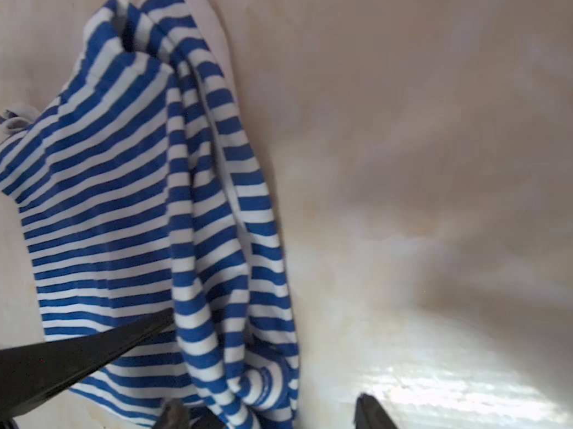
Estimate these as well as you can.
Relative to the gripper, how far over to the left or right is the tank tops near (x=110, y=213) in cm? Use signs: + is right.
Answer: -8.1
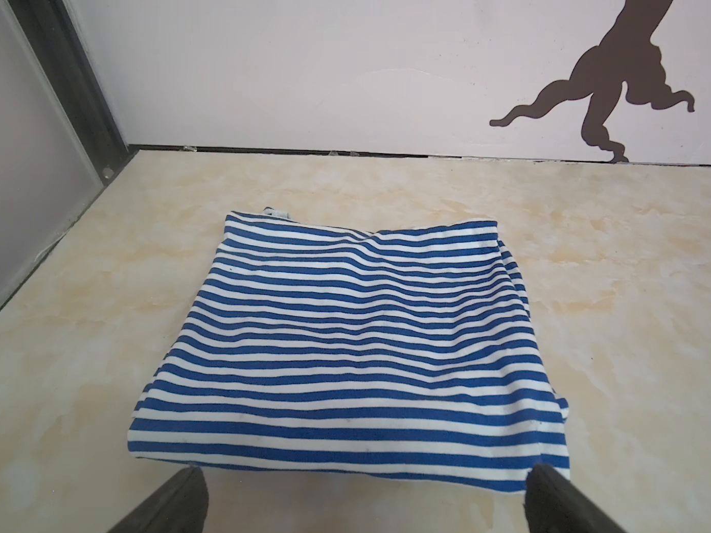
Relative to the gripper, how far over to the left or right is the folded tank tops near (x=345, y=346) in cm? Count right as positive.
Answer: -0.8
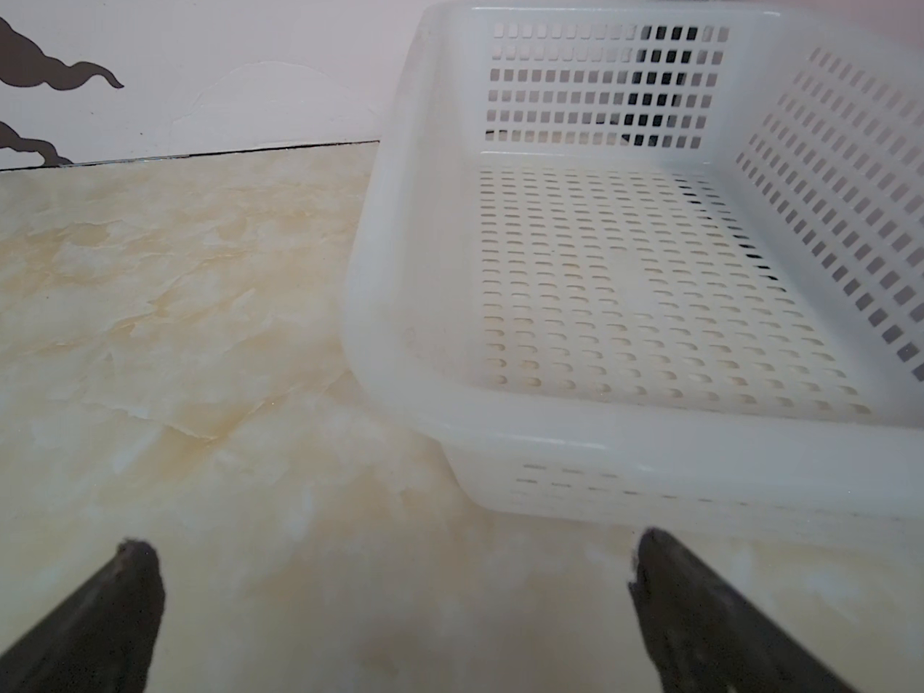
Relative to the gripper, how far over to the left or right is the bare basket near (x=778, y=466) in cm? Positive means right.
Answer: 7.4
